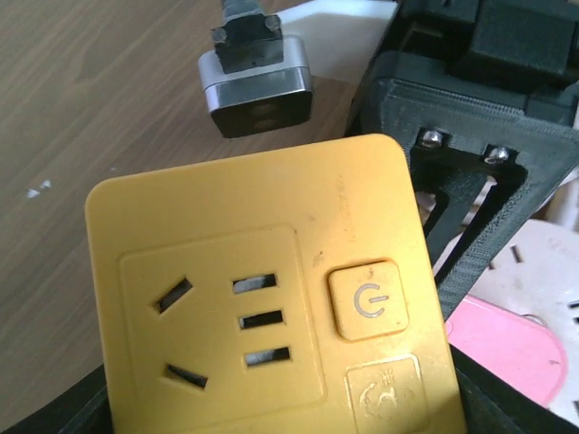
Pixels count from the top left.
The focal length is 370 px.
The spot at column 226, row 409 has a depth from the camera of 61 millimetres.
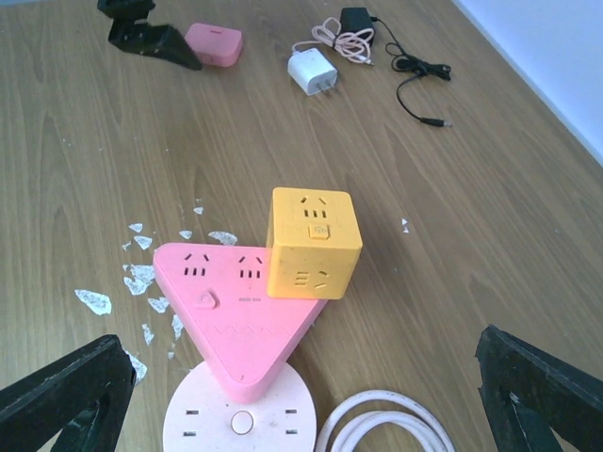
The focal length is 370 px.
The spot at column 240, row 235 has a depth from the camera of 347 millimetres.
